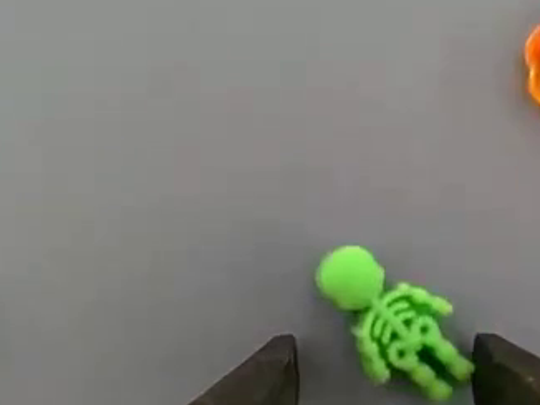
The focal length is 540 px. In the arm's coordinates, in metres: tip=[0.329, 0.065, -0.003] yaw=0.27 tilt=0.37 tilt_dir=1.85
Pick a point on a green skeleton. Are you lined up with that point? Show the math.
Green skeleton: at (401, 339)
Spot straight below the gripper: (383, 369)
Gap right in the image: about 0.004 m
Gap up in the image: about 0.006 m
Image right, in the arm's axes = (cos(yaw), sin(yaw)) = (cos(0.27), sin(0.27)) = (0.964, 0.267)
Image up, in the arm's axes = (-sin(yaw), cos(yaw)) = (-0.267, 0.964)
Move = gap right * image right + gap up * image up = 0.004 * (0.964, 0.267) + 0.006 * (-0.267, 0.964) = (0.002, 0.007) m
Target = tip + move = (0.329, 0.065) + (0.002, 0.007) = (0.331, 0.072) m
Length of the move = sqrt(0.002^2 + 0.007^2) = 0.007 m
Lined up (within 0.02 m)? 0.007 < 0.02, so yes
